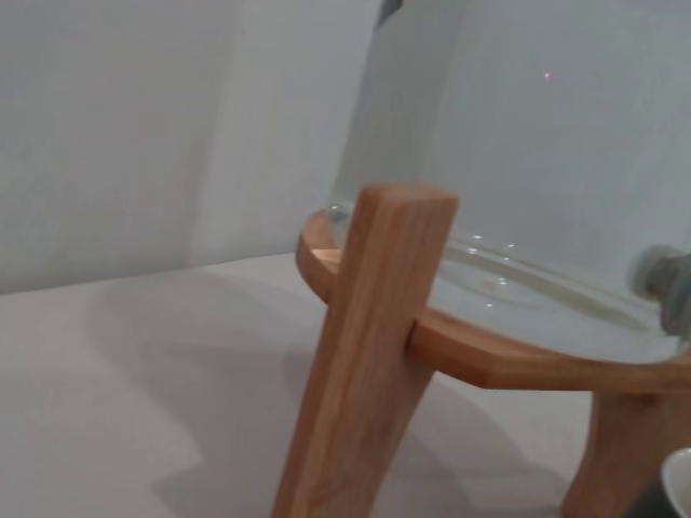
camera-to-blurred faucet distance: 8.0 inches
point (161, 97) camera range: 14.9 inches
